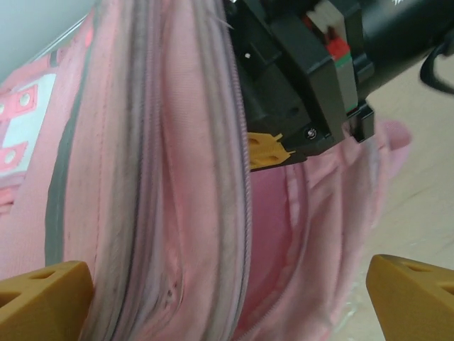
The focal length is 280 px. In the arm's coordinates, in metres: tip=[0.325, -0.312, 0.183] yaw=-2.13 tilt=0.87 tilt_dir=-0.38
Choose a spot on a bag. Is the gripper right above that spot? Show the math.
Bag: pixel (128, 180)
Where the gripper would land: (226, 269)
Gap right in the picture ≈ -0.030 m
Gap up in the picture ≈ 0.027 m
Picture right, in the arm's axes = (cos(yaw), sin(yaw)) = (cos(-2.13), sin(-2.13)) = (-0.531, -0.848)
Picture up, in the arm's axes = (-sin(yaw), cos(yaw)) = (0.848, -0.531)
Move = gap right × picture right + gap up × picture up = -0.030 × (-0.531, -0.848) + 0.027 × (0.848, -0.531) = (0.039, 0.011) m
Target = tip + move = (0.325, -0.312) + (0.039, 0.011) = (0.364, -0.301) m
Distance to move = √(0.039² + 0.011²) = 0.041 m
Lined up (within 0.02 m)? 0.041 ≥ 0.02, so no
